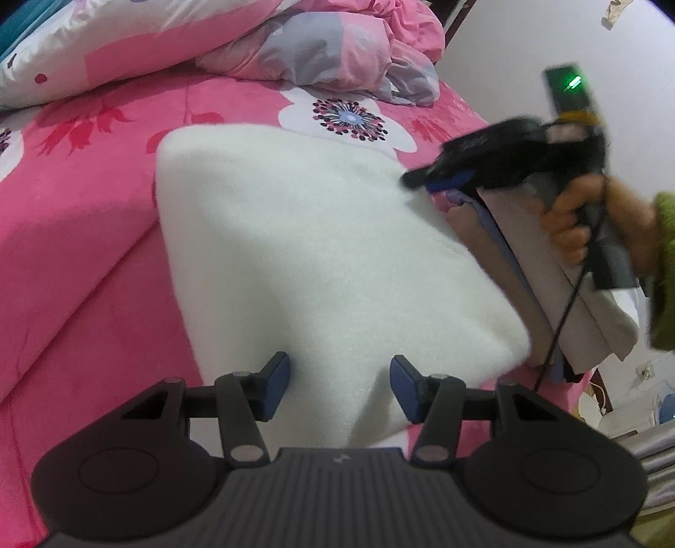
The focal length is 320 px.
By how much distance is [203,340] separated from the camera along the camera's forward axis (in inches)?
6.84

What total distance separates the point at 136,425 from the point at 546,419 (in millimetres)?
113

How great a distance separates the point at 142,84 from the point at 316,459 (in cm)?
53.8

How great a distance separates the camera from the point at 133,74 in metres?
0.31

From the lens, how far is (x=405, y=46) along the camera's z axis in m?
0.60

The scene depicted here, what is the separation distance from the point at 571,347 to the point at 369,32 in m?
0.56

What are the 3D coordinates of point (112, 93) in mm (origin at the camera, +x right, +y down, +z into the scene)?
(-342, -290, 309)

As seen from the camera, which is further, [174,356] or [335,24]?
[335,24]

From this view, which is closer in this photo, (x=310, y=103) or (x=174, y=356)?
(x=174, y=356)

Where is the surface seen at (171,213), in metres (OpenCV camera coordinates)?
(-0.126, -0.054, 0.205)

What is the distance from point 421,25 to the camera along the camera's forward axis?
2.330ft

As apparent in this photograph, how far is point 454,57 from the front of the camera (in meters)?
1.61

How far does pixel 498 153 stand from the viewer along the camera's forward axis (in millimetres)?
210

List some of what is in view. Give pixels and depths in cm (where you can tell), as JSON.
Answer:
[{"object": "thick white fleece garment", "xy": [304, 235]}, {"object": "pink flowered bedspread", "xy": [85, 235], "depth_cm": 20.9}, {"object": "green sleeve", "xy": [666, 269]}]

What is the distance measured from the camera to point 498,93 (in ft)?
4.82

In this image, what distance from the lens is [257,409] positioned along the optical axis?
0.332ft

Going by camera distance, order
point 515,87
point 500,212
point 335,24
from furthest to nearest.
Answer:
point 515,87
point 335,24
point 500,212

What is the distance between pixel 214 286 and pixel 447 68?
2292 millimetres
